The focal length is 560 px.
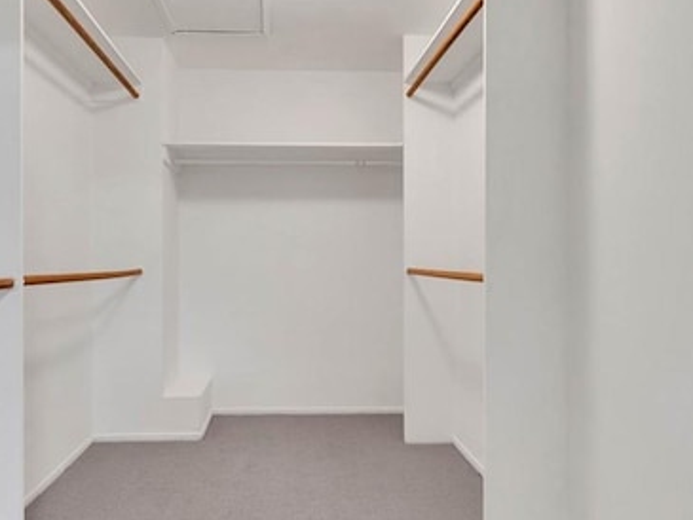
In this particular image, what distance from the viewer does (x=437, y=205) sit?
316cm

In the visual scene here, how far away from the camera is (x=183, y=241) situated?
359 cm

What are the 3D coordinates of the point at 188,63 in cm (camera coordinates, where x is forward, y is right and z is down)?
(343, -100, -124)

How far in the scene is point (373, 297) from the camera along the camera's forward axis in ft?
12.4

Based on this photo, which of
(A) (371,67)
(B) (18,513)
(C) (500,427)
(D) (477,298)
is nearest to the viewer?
(B) (18,513)

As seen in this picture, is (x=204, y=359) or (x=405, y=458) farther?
(x=204, y=359)

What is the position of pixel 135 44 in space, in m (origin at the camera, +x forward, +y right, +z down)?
(3.04, -1.20, -1.22)

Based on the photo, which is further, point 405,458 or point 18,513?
point 405,458

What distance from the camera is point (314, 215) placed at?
12.1 ft

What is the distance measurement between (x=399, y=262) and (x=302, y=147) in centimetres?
110

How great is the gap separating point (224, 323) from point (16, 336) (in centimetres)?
212

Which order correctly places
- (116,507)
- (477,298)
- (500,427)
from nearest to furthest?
(500,427) < (116,507) < (477,298)

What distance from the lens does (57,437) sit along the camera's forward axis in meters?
2.58

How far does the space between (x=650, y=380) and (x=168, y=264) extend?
253 centimetres

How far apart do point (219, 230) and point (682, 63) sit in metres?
2.79

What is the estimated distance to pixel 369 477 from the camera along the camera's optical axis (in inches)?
102

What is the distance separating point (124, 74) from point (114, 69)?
0.63ft

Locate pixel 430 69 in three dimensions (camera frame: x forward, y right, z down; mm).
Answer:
(2629, 377, -885)

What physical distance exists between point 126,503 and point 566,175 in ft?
6.89

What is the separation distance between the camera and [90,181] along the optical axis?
119 inches

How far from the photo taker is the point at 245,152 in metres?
3.32

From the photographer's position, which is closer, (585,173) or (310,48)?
(585,173)

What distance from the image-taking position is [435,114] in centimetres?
318
